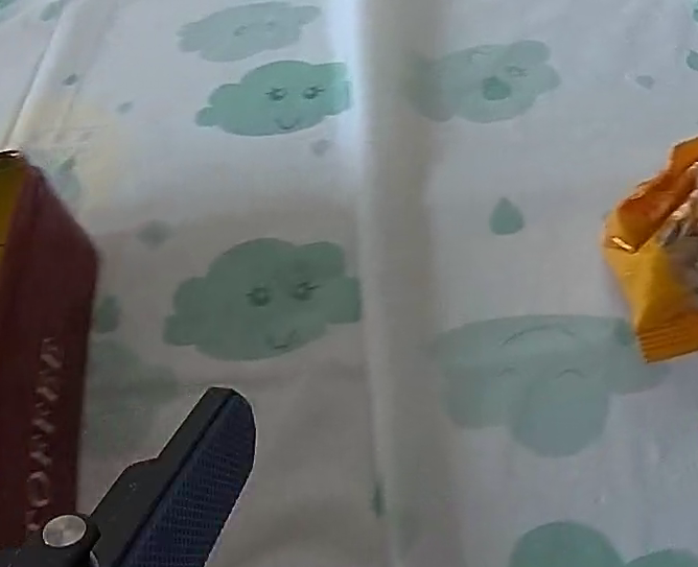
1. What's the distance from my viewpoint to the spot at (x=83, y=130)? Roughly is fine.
The depth is 27 cm.
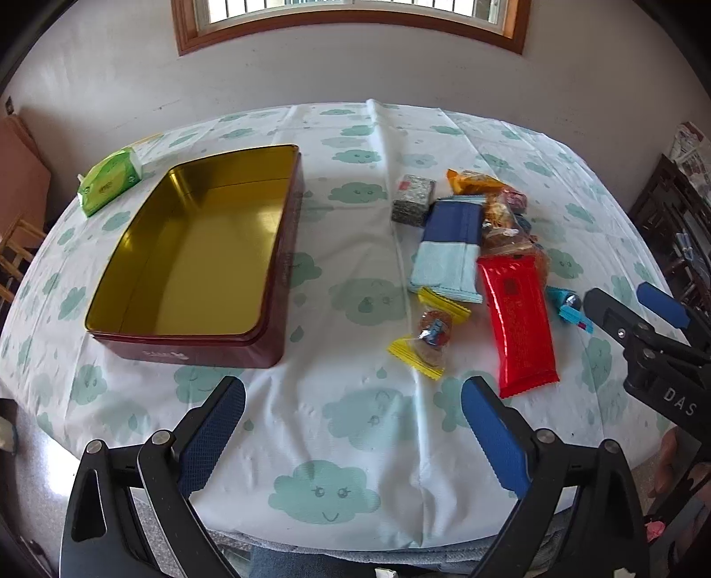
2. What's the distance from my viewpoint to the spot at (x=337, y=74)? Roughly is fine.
The depth is 86 cm.
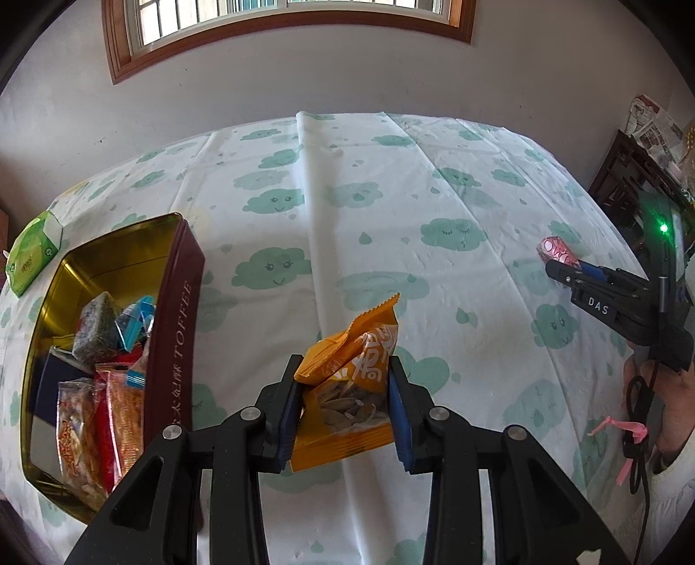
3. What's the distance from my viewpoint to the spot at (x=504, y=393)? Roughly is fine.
The depth is 16 cm.
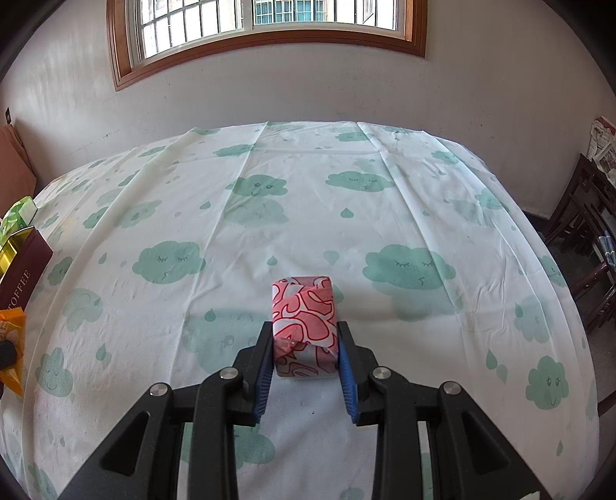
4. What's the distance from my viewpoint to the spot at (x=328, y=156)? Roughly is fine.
The depth is 28 cm.
